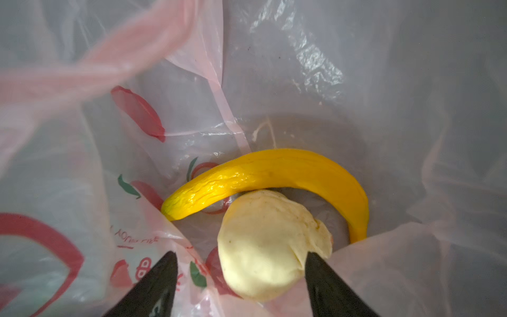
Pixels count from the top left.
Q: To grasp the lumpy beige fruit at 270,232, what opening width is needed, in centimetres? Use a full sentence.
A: To fit around the lumpy beige fruit at 270,232, the fingers should spread 7.4 cm.
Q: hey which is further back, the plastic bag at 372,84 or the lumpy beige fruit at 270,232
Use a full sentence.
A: Looking at the plastic bag at 372,84 and the lumpy beige fruit at 270,232, the one further back is the plastic bag.
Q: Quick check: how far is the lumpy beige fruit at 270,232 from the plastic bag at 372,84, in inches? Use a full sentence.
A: A string stretched from the lumpy beige fruit at 270,232 to the plastic bag at 372,84 would measure 5.4 in.
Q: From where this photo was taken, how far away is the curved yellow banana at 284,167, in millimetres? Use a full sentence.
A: The z-distance from the camera to the curved yellow banana at 284,167 is 135 mm.
